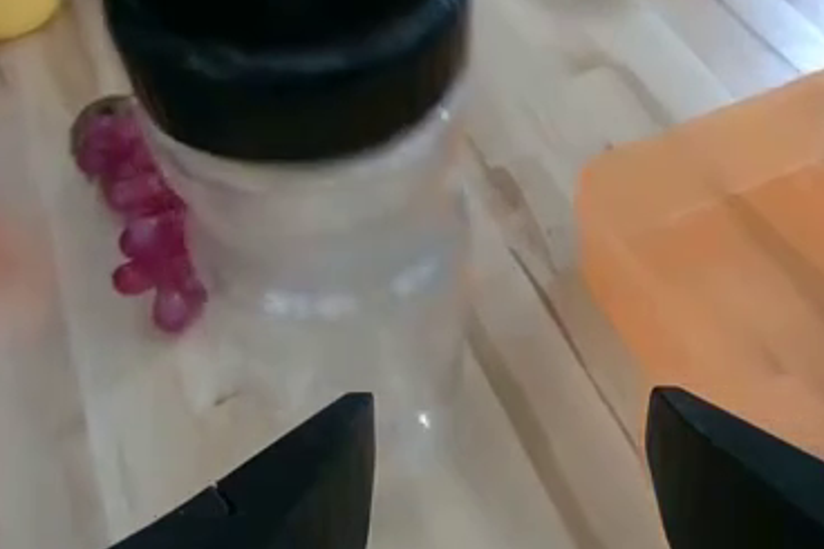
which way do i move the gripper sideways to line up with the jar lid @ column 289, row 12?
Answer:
Left
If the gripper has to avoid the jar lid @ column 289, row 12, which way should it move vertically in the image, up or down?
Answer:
Down
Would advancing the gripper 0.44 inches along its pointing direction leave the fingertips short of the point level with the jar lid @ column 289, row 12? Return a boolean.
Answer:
True
